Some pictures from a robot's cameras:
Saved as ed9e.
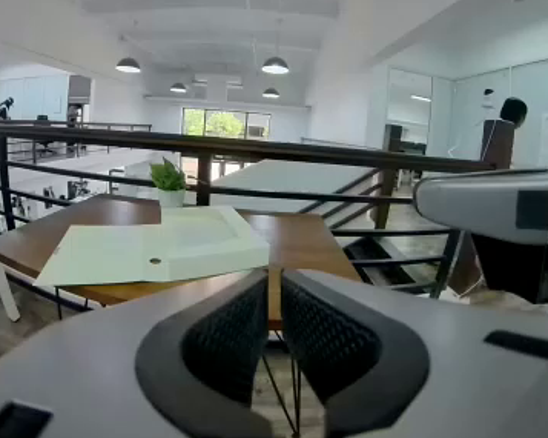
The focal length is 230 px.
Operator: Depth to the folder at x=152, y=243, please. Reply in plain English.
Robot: The folder at x=152, y=243 has a depth from the camera of 0.61 m.
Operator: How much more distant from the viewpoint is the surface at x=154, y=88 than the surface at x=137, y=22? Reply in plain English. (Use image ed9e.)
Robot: From the camera, the surface at x=154, y=88 is more distant than the surface at x=137, y=22 by 1.86 m.
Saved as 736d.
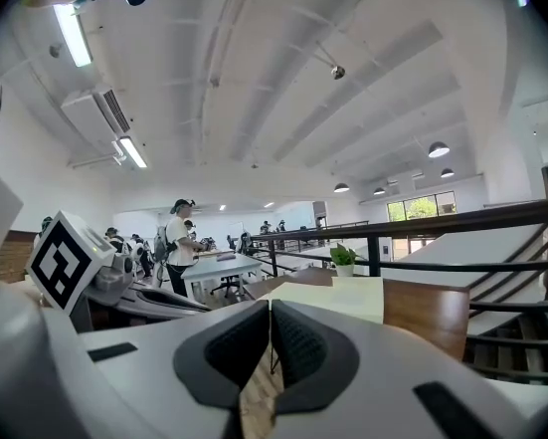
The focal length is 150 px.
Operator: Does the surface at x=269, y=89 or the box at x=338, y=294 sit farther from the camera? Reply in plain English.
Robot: Comparing the surface at x=269, y=89 with the box at x=338, y=294, the object at greater depth is the surface at x=269, y=89.
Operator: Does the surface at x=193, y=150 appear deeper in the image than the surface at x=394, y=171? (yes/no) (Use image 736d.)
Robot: no
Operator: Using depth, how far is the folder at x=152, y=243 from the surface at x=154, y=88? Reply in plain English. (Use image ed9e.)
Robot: Going straight from the folder at x=152, y=243 to the surface at x=154, y=88 covers 6.31 m.
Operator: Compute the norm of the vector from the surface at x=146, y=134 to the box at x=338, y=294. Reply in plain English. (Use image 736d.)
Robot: The real-world distance between the surface at x=146, y=134 and the box at x=338, y=294 is approximately 4.20 m.
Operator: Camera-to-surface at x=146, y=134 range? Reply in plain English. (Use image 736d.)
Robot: Judging by eye, the surface at x=146, y=134 is 2.44 m from the camera.
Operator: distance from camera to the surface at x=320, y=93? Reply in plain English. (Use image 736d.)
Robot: The distance from the camera to the surface at x=320, y=93 comes out to 2.54 m.
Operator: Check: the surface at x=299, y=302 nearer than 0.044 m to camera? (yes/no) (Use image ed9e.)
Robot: no
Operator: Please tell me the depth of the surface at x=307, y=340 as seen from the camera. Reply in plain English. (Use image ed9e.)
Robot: From where the picture was taken, the surface at x=307, y=340 is about 0.09 m away.
